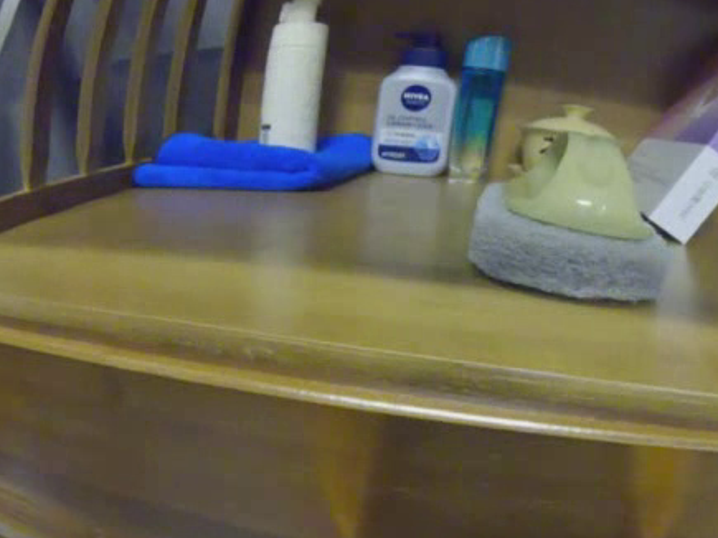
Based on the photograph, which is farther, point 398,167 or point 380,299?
point 398,167

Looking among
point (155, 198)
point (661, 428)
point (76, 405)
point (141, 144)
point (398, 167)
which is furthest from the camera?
point (398, 167)

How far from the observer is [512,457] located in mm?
103

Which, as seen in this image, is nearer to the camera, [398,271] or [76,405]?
[76,405]

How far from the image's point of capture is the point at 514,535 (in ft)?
0.357

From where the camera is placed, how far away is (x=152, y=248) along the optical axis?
19.7 cm

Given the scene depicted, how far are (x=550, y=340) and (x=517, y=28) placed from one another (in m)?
0.386

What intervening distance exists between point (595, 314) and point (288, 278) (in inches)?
3.67

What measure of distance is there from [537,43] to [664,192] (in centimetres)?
21.4

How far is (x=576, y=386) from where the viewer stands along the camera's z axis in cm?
10.4

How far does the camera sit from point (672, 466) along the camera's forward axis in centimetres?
9.4

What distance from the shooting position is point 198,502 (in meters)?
0.130

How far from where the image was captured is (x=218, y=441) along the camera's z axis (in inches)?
4.78

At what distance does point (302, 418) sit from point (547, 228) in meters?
0.102

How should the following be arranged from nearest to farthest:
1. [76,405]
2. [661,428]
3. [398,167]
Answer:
[661,428]
[76,405]
[398,167]

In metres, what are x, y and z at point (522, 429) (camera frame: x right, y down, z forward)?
(0.033, 0.038, 0.101)

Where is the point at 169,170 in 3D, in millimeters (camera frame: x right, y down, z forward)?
(-132, -80, 341)

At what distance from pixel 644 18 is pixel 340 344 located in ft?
1.421

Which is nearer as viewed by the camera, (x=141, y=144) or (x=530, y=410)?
(x=530, y=410)

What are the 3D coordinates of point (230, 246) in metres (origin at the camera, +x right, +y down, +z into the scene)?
(-0.050, -0.011, 0.200)

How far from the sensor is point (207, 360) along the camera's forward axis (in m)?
0.124

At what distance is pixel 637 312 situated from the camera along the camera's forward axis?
0.483ft

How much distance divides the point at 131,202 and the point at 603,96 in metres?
0.370
